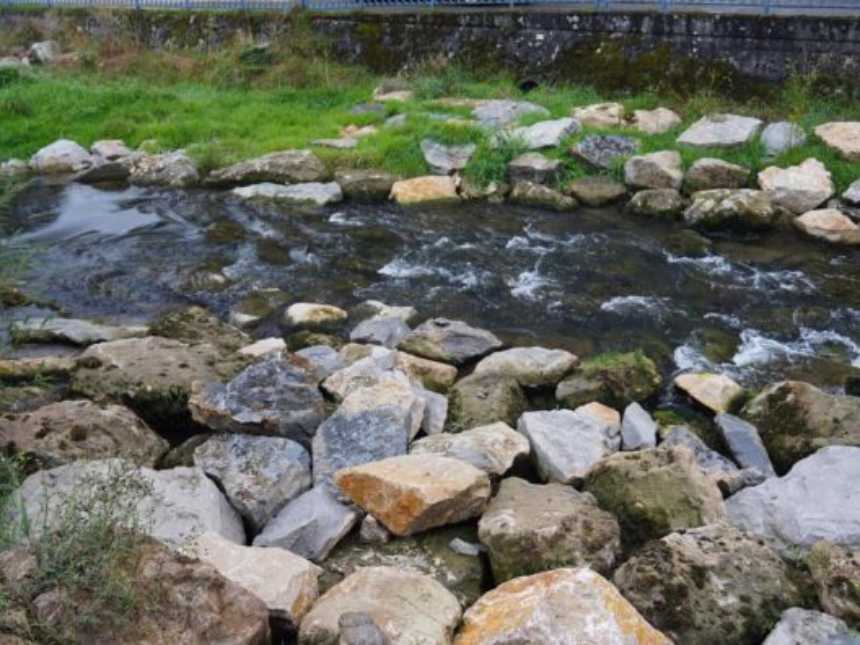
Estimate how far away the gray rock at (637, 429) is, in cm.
634.0
